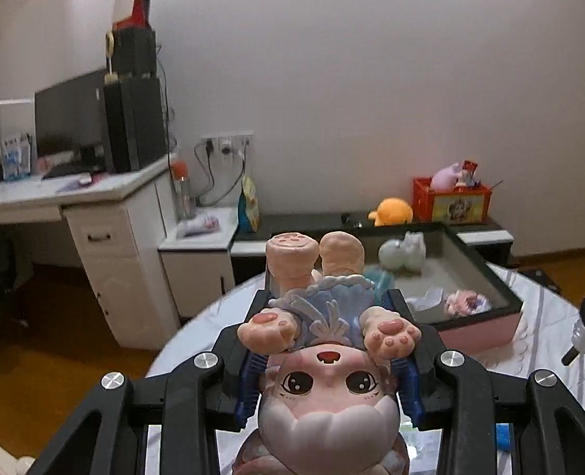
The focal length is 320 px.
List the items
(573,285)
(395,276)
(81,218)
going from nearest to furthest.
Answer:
(395,276) → (81,218) → (573,285)

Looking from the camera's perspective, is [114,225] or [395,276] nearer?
[395,276]

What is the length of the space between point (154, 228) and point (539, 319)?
1220 millimetres

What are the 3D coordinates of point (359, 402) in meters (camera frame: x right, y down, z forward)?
(0.016, 0.042, 0.072)

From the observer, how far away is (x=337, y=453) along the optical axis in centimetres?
6.5

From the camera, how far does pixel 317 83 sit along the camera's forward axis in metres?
1.264

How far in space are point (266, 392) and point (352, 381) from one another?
24 mm

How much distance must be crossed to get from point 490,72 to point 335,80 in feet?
2.514

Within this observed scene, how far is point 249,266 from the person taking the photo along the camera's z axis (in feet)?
4.016

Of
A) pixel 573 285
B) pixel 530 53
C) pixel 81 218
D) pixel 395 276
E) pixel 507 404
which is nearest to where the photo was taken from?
pixel 507 404

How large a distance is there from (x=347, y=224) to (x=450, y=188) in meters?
0.480

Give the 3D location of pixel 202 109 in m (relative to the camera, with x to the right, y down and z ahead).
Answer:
(-0.414, -0.567, 1.331)

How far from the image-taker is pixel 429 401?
0.067 metres

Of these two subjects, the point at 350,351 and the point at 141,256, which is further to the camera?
the point at 141,256

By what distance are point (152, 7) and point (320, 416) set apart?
1.667 metres

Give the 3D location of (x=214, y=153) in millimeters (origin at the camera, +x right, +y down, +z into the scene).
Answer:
(-357, -374, 1400)

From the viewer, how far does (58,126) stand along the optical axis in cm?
121.4

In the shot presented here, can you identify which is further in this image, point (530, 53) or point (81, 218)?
point (530, 53)

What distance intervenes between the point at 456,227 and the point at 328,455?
136.9cm

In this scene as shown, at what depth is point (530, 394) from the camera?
2.23 inches

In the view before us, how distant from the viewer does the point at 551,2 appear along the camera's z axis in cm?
93.4

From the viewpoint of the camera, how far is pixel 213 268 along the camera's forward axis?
1.215 m

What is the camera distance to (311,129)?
53.21 inches
